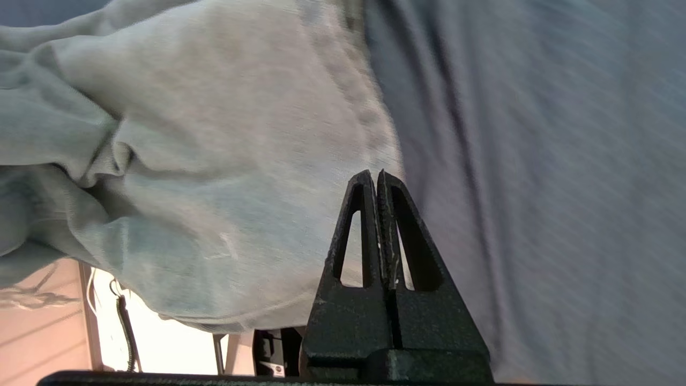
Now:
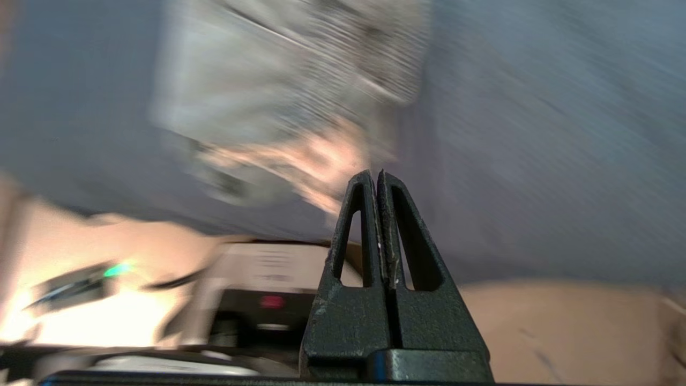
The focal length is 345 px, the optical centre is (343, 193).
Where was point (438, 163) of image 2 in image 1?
[497, 312]
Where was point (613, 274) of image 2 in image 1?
out of view
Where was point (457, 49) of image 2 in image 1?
[545, 95]
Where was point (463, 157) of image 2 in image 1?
[544, 309]
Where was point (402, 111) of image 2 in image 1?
[433, 221]
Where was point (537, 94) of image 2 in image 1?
out of view
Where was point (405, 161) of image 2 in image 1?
hidden
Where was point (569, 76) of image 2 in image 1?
out of view
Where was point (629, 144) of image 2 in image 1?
out of view
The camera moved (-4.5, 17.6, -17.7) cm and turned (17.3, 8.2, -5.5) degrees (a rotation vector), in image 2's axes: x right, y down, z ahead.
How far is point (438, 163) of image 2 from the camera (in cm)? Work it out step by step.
In image 1: (497, 312)
Lens distortion: small
Corrected for the turn = (497, 312) rotated by (-17.3, -8.2, 5.5) degrees = (443, 450)
Shift in y = 450 - 163 = 287 px
Pixels from centre = 450 - 193 = 257 px
Depth = (focal length * move down - pixels from centre * move ahead) / shift = (345 * 17.6 - 257 * (-17.7)) / 287 = (6072 - (-4548.9)) / 287 = 10620.9 / 287 = 37.0 cm
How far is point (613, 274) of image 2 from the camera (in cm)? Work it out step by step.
In image 1: out of view, so can't triangulate
Depth: about 34.5 cm
